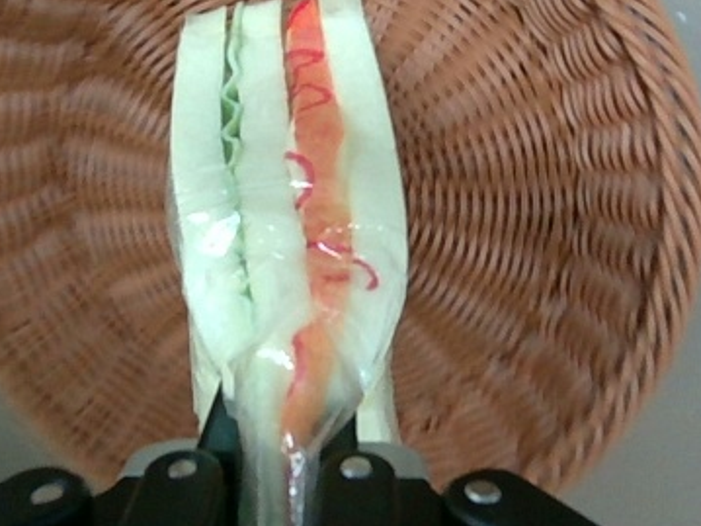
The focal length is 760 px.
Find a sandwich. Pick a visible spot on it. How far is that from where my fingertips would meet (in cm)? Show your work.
Where the fingertips would meet: at (292, 407), depth ≈ 16.3 cm
Sandwich: at (282, 210), depth ≈ 14.4 cm
Ahead = object depth − fingertip depth = 14.4 − 16.3 = -1.9 cm
Right of the fingertips ≈ -0.1 cm
Down from the fingertips ≈ -4.4 cm
Total distance = √(ahead² + right² + down²) = √((-1.9)² + (-0.1)² + (-4.4)²) = 4.8 cm
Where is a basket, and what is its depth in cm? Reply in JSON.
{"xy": [541, 79], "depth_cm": 29.7}
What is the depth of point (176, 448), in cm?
12.3
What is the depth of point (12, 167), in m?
0.31
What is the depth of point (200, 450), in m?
0.12
